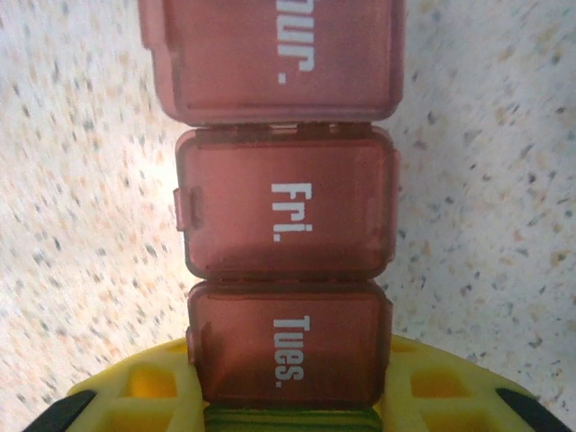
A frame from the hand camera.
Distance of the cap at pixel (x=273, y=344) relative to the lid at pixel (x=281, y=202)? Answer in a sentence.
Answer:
The straight-line distance between the lid at pixel (x=281, y=202) and the cap at pixel (x=273, y=344) is 2.8 centimeters.
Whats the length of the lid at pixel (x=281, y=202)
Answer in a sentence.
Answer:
In the real world, the longest dimension of the lid at pixel (x=281, y=202) is about 4.0 centimeters.
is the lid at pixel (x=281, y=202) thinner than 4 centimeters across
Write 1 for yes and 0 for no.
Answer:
1
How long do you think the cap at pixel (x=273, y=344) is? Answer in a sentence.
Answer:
The actual length of the cap at pixel (x=273, y=344) is close to 4.0 centimeters.
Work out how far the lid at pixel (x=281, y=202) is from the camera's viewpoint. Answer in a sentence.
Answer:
The z-distance from the camera to the lid at pixel (x=281, y=202) is 6.3 centimeters.
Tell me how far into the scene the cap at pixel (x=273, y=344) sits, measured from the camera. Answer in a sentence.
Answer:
The photo places the cap at pixel (x=273, y=344) at a depth of 6.8 centimeters.
